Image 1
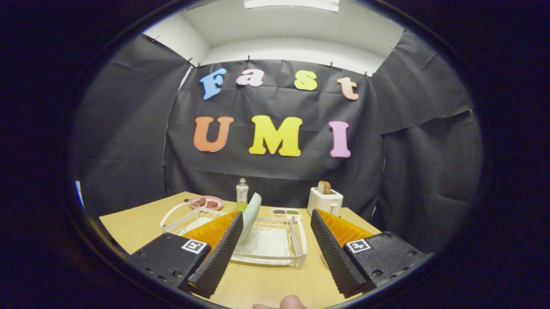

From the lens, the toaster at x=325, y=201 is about 56.1 centimetres away.
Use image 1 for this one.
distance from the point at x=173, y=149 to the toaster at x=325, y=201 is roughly 114.5 centimetres
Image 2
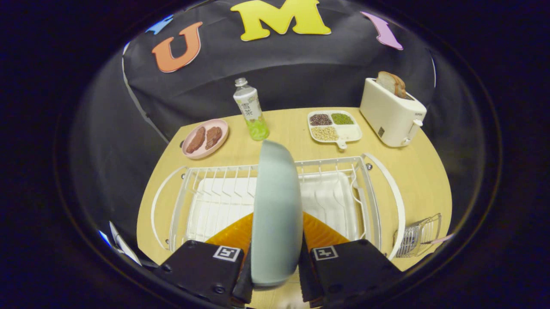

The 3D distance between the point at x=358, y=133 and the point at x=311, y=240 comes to 42.6 centimetres.
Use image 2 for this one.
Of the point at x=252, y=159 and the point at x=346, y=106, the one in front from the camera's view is the point at x=252, y=159.
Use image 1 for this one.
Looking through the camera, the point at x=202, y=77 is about 94.6 centimetres away.
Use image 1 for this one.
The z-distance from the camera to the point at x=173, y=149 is 88.1 centimetres.
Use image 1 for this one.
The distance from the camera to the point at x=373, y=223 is 82.6 centimetres.
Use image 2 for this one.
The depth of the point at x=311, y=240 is 8.2 centimetres.
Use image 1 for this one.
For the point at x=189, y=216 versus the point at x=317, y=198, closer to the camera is the point at x=189, y=216.
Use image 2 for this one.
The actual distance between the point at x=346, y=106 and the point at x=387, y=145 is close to 31.4 centimetres.
